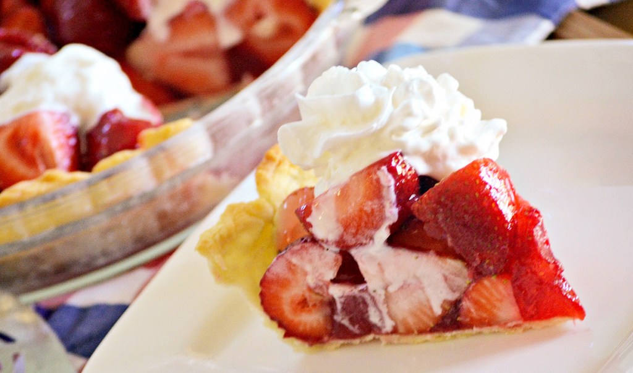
- the strawberry half seen at (538, 271) end-to-end length: 3.3 centimetres
- the strawberry half seen at (538, 271) depth (from camera): 26.3 centimetres
- the whipped cream dollop seen at (386, 123) length estimate: 6.4 centimetres
